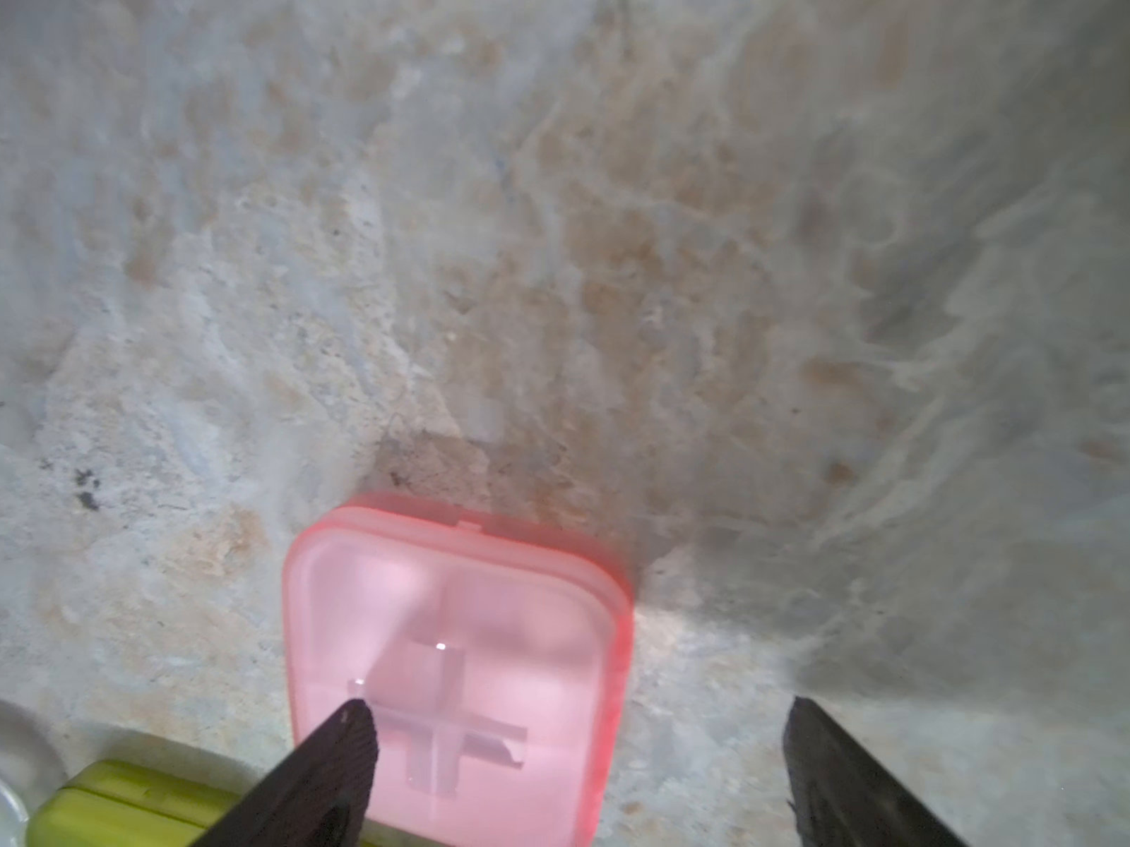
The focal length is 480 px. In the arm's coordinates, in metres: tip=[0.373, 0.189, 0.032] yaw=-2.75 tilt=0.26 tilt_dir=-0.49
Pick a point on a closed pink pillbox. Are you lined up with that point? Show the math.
Closed pink pillbox: at (458, 646)
Where the gripper would land: (576, 705)
Offset right in the picture ≈ -0.026 m
Offset up in the picture ≈ 0.010 m
Picture right, in the arm's axes = (cos(yaw), sin(yaw)) = (cos(-2.75), sin(-2.75)) = (-0.924, -0.382)
Picture up, in the arm's axes = (-sin(yaw), cos(yaw)) = (0.382, -0.924)
Move = offset right * picture right + offset up * picture up = -0.026 * (-0.924, -0.382) + 0.010 * (0.382, -0.924) = (0.028, 0.001) m
Goal = tip + move = (0.373, 0.189) + (0.028, 0.001) = (0.401, 0.190) m
Length of the move = sqrt(0.028^2 + 0.001^2) = 0.028 m
Lined up (within 0.02 m)? 0.028 >= 0.02, so no
